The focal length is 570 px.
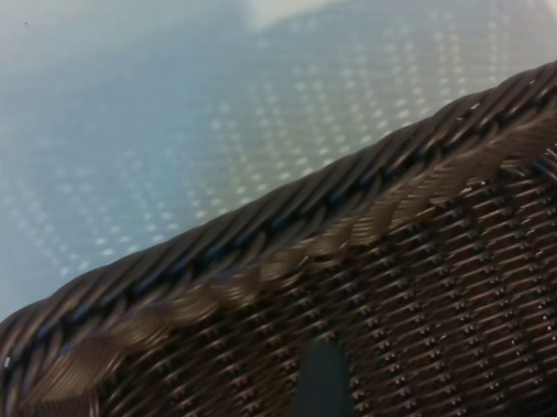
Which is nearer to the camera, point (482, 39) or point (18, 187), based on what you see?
point (18, 187)

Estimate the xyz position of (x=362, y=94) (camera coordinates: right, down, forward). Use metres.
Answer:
(0.036, -0.049, 0.243)

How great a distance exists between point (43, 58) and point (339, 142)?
0.392 ft

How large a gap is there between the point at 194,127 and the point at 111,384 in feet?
0.329

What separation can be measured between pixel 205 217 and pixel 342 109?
74mm

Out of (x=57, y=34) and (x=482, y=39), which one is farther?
(x=482, y=39)

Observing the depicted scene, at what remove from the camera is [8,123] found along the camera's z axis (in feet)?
0.651

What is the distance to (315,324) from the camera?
0.225 metres

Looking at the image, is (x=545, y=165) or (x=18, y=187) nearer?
(x=18, y=187)

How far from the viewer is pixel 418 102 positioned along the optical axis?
251 mm

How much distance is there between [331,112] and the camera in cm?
23.8

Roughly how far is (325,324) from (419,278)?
0.141ft

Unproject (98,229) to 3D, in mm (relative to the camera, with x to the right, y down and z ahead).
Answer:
(-66, 8, 206)

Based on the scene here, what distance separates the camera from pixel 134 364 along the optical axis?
20.9 cm

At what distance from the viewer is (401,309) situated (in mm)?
233

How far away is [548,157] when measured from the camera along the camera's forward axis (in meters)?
0.247

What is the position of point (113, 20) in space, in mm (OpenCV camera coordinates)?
(-62, -71, 211)

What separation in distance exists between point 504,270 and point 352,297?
0.067m

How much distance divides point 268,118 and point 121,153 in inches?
2.35

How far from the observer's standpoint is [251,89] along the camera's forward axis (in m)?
0.228

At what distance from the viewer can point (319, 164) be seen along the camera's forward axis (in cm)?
23.6
